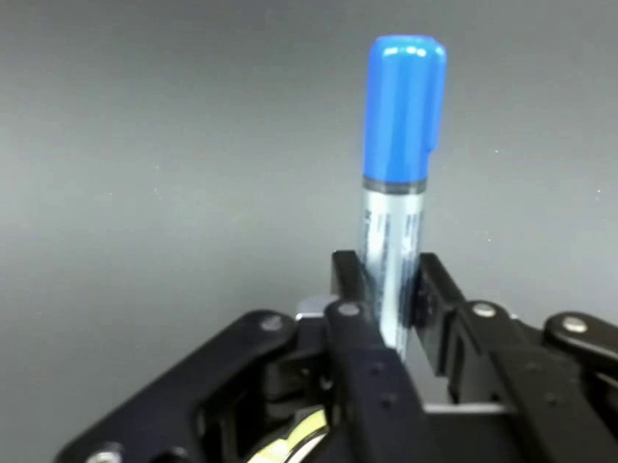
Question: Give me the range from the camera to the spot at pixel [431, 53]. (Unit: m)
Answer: 0.133 meters

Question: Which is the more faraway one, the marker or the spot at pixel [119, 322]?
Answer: the spot at pixel [119, 322]

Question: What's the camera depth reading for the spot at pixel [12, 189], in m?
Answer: 0.335 meters

